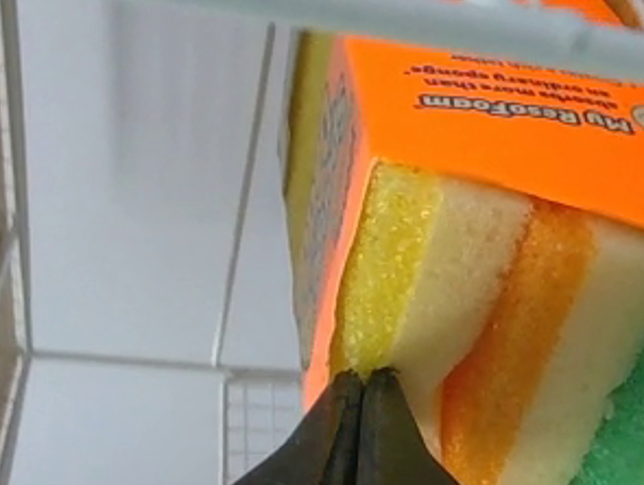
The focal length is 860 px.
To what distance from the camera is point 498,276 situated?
4.93 inches

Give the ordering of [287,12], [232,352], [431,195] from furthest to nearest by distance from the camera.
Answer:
[232,352] > [431,195] > [287,12]

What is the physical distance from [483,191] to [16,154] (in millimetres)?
237

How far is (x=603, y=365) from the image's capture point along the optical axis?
0.128 meters

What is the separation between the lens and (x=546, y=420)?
0.134 m

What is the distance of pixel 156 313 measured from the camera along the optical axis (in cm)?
44.6

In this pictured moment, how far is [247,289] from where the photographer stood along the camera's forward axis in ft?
1.343

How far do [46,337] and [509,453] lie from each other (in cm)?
32.7

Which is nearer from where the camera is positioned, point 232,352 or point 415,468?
point 415,468

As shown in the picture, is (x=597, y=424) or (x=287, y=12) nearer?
(x=287, y=12)

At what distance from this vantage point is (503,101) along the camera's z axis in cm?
14.3

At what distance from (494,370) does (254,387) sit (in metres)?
0.292

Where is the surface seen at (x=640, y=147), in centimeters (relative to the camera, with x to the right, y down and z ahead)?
(5.2, -1.6, 13.8)

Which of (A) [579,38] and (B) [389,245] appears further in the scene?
(B) [389,245]

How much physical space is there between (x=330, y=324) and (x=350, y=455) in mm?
36

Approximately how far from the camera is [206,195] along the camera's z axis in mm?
426

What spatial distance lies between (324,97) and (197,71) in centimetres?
22.3

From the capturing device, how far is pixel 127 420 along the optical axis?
403mm

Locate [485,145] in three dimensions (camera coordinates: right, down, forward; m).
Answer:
(0.025, -0.015, 0.128)

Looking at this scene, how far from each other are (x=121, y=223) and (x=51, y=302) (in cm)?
5.3

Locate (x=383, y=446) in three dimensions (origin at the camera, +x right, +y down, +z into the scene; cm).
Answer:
(0.8, 2.6, 10.6)

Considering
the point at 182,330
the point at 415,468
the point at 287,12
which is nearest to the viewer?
the point at 287,12

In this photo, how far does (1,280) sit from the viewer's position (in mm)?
323
